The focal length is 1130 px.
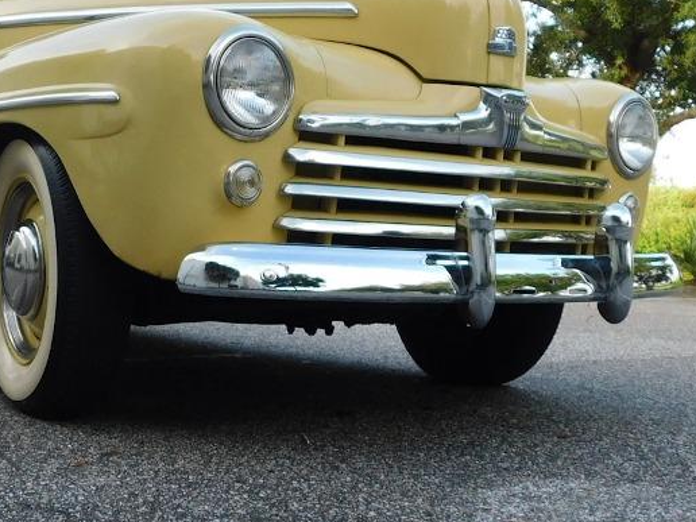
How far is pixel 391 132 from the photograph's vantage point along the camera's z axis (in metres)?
3.12

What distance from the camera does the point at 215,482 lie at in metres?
2.74

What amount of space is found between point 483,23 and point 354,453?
4.42 ft

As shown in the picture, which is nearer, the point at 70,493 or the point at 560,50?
the point at 70,493

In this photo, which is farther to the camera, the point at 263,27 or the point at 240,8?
the point at 240,8

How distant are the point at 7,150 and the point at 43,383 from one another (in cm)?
75

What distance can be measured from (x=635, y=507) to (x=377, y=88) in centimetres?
128

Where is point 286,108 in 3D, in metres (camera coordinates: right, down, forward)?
(-0.16, -0.40, 2.97)

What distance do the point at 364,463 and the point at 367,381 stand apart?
4.87 feet

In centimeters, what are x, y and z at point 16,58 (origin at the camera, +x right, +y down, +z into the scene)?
(-102, -62, 334)

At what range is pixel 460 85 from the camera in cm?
343

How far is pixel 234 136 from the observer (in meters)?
2.89

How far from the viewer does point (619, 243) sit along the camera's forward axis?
12.0 ft

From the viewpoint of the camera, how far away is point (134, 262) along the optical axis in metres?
2.93

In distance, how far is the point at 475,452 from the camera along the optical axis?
10.8 feet

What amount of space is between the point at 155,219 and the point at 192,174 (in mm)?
152

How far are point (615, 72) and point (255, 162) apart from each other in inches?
583

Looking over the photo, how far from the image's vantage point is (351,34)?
3399mm

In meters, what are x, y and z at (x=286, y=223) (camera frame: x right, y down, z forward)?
(-0.17, -0.10, 2.98)

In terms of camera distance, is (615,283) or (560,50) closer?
(615,283)

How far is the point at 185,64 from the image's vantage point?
286cm

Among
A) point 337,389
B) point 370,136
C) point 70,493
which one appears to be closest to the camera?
point 70,493

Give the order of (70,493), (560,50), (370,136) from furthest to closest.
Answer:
(560,50) > (370,136) > (70,493)
